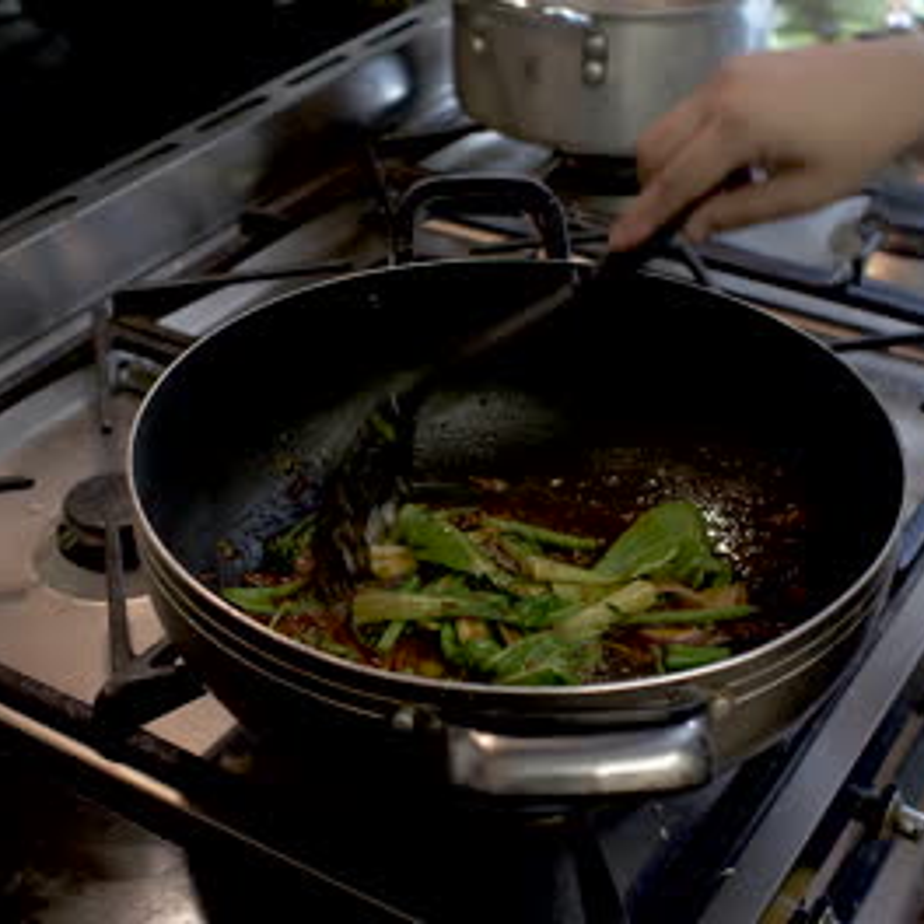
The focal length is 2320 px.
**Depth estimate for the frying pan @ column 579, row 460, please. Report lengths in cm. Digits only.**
109.9

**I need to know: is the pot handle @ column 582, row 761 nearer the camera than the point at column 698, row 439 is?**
yes

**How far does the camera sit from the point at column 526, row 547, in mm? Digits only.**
1021

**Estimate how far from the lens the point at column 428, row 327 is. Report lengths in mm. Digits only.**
1077

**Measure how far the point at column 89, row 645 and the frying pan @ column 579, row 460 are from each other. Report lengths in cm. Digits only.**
25.2

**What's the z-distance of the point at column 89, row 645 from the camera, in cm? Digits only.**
99.7

